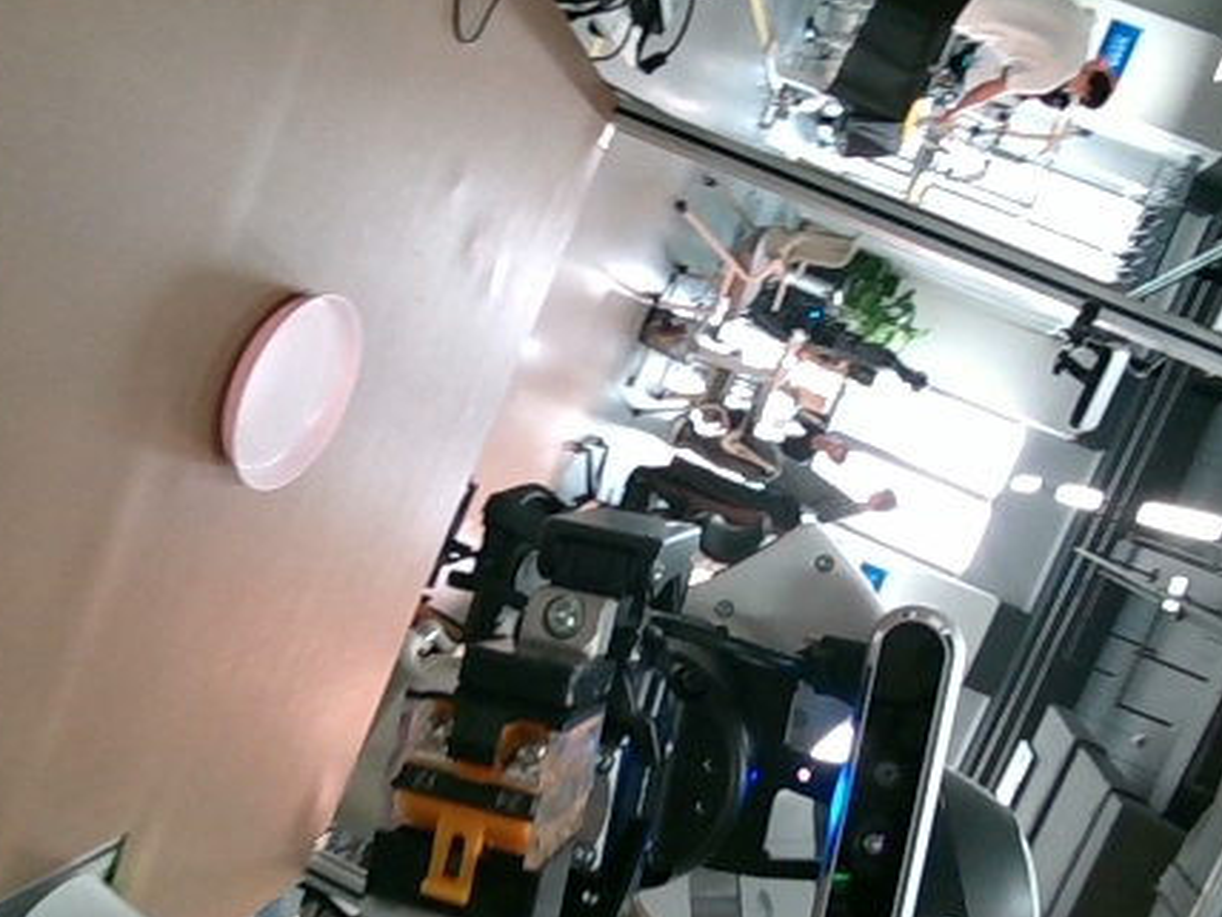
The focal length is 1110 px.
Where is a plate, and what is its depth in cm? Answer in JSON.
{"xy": [289, 389], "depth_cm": 98.4}
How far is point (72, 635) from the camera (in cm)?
84.4
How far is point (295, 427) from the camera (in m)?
1.03
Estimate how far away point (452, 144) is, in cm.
110.6
